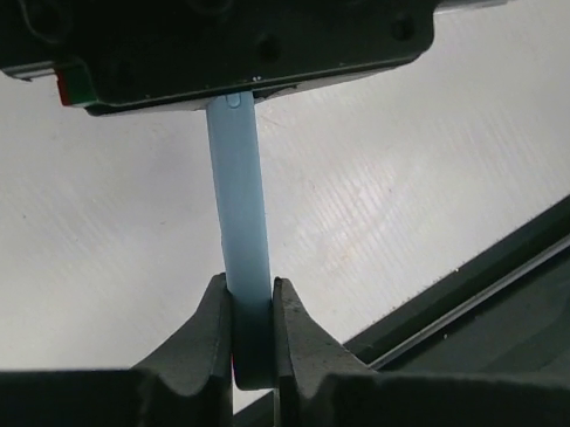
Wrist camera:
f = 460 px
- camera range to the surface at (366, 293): 0.298 metres.
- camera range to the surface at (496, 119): 0.286 metres.
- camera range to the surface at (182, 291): 0.279 metres.
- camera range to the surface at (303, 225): 0.282 metres.
